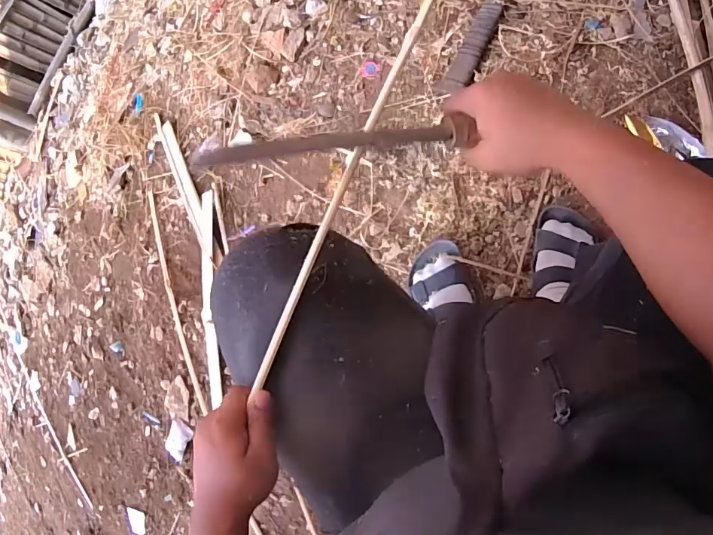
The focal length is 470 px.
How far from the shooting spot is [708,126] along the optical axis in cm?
57.4

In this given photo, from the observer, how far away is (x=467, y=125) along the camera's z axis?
0.37m

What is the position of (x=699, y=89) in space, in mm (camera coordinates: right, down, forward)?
(572, -306, 582)

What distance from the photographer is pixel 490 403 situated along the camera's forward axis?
0.26m

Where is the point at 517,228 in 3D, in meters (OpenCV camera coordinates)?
(0.266, -0.064, 0.737)

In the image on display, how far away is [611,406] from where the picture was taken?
0.703 feet

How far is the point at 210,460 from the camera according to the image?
36.2 centimetres

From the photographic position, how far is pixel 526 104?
336mm

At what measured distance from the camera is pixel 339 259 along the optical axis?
0.43m

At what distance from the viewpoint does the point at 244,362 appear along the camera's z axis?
0.41 m

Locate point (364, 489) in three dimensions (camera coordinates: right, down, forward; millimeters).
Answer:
(3, 215, 414)

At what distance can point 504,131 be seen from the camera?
1.156 feet

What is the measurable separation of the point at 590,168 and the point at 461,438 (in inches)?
8.53
